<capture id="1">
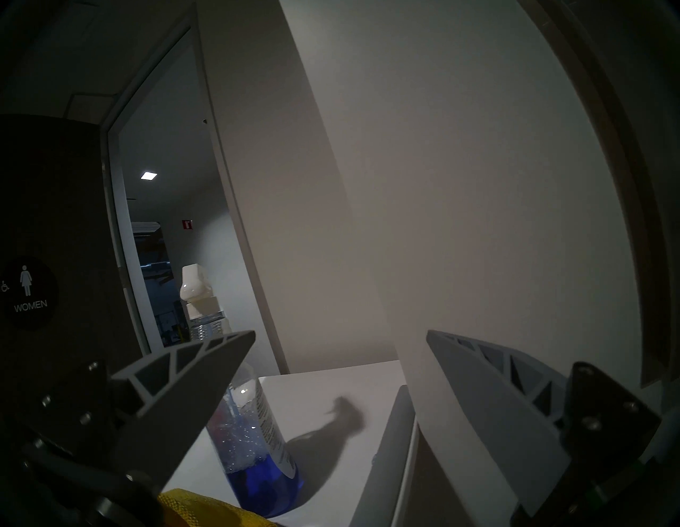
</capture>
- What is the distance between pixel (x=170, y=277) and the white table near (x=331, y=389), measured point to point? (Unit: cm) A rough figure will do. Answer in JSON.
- {"result_cm": 410}
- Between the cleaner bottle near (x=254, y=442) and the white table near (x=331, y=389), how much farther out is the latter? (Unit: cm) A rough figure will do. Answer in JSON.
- {"result_cm": 26}
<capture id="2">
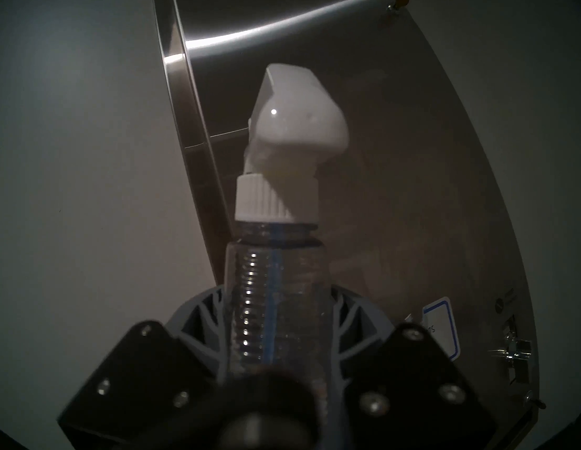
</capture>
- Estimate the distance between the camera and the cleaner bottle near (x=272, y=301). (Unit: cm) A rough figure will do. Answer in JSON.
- {"result_cm": 9}
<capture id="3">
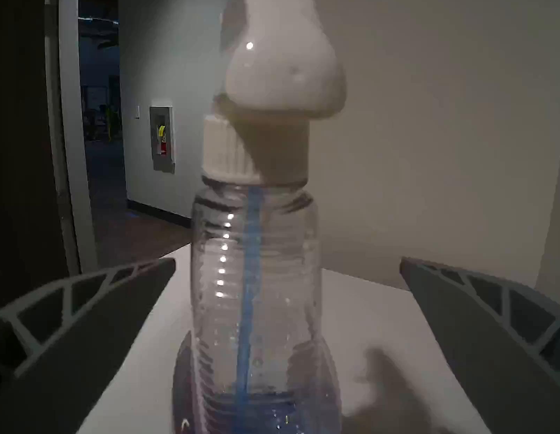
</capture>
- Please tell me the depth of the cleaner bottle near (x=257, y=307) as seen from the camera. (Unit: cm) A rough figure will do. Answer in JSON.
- {"result_cm": 9}
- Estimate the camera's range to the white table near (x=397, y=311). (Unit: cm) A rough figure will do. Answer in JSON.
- {"result_cm": 40}
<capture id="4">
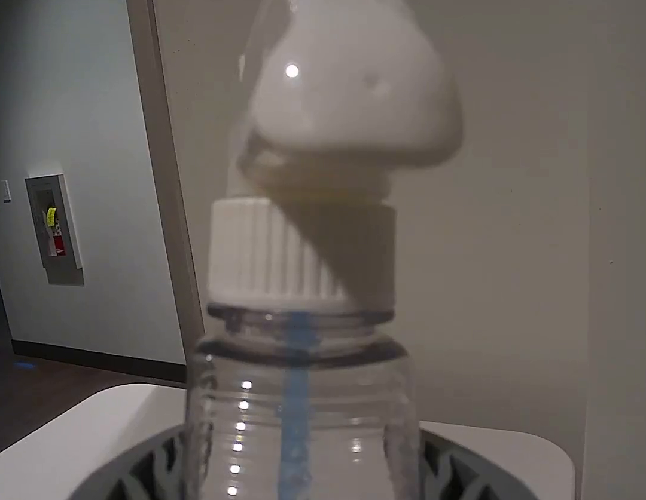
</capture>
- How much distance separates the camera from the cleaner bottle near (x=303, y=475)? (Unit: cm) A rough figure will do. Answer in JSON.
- {"result_cm": 9}
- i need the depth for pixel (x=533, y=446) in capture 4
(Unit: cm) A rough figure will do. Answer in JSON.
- {"result_cm": 45}
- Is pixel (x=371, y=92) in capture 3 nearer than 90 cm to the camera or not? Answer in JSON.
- {"result": true}
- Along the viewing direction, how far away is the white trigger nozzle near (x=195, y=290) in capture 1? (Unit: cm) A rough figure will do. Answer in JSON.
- {"result_cm": 23}
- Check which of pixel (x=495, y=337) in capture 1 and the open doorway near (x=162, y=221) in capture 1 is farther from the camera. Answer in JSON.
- {"result": "open doorway near (x=162, y=221) in capture 1"}
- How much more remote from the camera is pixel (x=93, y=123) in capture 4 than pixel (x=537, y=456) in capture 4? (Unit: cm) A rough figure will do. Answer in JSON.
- {"result_cm": 232}
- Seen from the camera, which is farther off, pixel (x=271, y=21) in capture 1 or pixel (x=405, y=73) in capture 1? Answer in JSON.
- {"result": "pixel (x=271, y=21) in capture 1"}
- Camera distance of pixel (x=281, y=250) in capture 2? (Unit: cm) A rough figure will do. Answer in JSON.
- {"result_cm": 9}
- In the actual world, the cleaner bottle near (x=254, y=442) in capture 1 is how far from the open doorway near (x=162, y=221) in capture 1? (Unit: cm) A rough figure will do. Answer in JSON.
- {"result_cm": 406}
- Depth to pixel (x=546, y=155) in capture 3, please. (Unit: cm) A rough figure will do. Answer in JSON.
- {"result_cm": 36}
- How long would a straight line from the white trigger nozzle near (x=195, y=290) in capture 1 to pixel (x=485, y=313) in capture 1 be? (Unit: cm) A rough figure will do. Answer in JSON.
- {"result_cm": 30}
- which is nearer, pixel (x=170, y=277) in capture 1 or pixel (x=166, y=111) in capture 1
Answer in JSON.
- {"result": "pixel (x=166, y=111) in capture 1"}
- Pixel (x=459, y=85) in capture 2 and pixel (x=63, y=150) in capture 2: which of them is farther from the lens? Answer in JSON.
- {"result": "pixel (x=459, y=85) in capture 2"}
